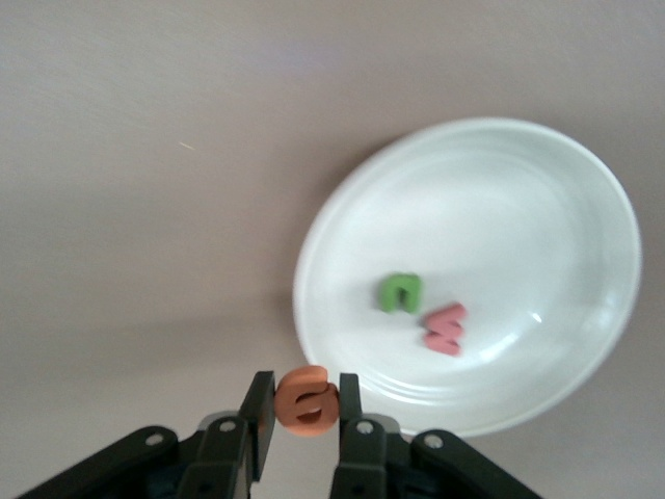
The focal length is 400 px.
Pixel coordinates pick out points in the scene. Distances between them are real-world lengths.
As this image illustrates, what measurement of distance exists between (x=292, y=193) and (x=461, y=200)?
9.6cm

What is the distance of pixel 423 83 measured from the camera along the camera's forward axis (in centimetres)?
21.2

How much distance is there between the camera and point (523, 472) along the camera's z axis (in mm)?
311

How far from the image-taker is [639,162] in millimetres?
233

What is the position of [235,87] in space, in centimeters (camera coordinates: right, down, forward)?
(-5.2, -8.5, 20.8)

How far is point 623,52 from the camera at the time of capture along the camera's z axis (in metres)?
0.212

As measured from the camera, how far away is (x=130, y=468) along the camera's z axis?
99 mm

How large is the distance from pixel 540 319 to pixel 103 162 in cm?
27.8

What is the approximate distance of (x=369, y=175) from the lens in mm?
204

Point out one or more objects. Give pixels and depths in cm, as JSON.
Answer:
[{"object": "beige plate", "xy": [582, 187], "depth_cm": 21.7}]

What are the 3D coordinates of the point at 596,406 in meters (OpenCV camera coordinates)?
(0.193, 0.115, 0.293)

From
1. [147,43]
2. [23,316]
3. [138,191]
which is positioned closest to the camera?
[147,43]

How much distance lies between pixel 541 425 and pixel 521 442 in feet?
0.066

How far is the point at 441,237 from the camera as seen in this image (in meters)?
0.236

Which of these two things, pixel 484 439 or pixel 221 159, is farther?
pixel 484 439

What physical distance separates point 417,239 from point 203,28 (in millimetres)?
158

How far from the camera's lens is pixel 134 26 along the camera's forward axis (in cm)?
19.6

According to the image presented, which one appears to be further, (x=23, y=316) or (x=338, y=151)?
(x=23, y=316)
